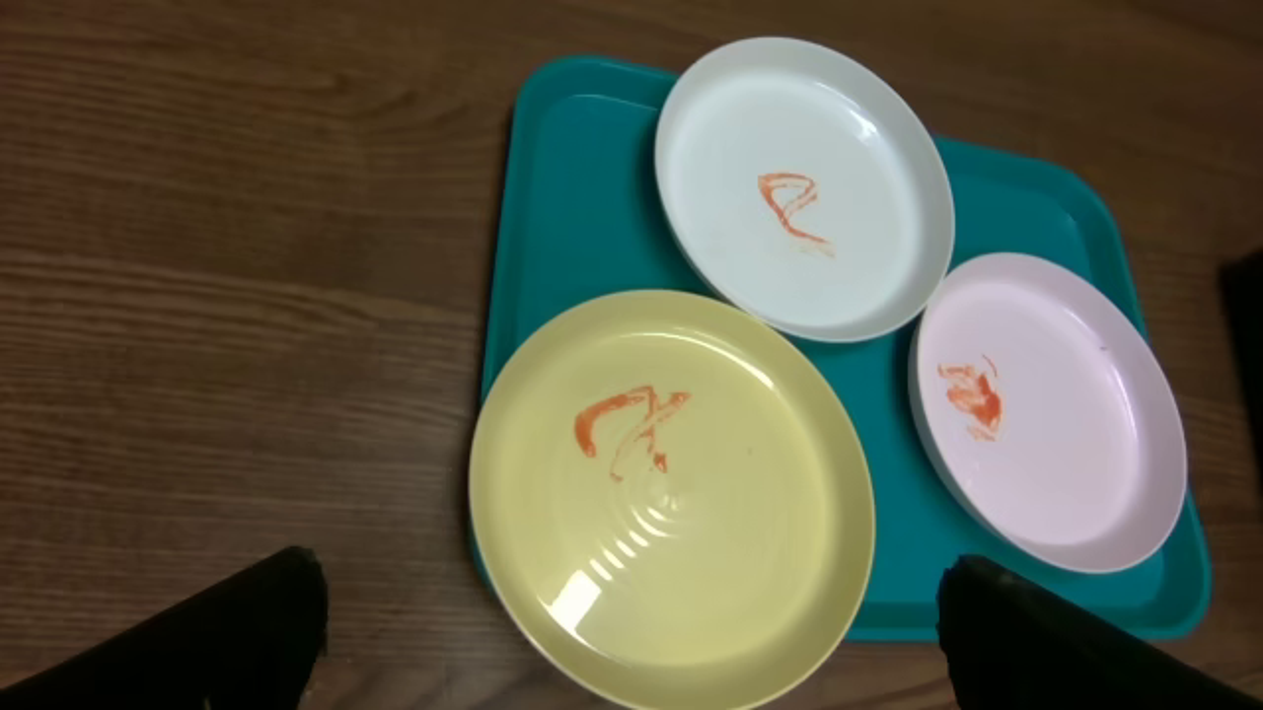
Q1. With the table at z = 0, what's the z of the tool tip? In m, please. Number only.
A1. 0.196

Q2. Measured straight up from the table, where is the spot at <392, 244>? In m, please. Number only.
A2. 0.000

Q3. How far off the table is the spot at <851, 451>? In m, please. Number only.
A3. 0.028

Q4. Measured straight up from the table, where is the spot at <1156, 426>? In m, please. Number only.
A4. 0.017

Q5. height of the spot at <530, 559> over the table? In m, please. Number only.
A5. 0.017

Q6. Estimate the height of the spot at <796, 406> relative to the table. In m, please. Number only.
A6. 0.018

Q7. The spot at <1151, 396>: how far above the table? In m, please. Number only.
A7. 0.019

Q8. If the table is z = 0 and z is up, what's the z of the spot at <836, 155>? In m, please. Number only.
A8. 0.017

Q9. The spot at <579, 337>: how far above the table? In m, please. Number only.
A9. 0.019

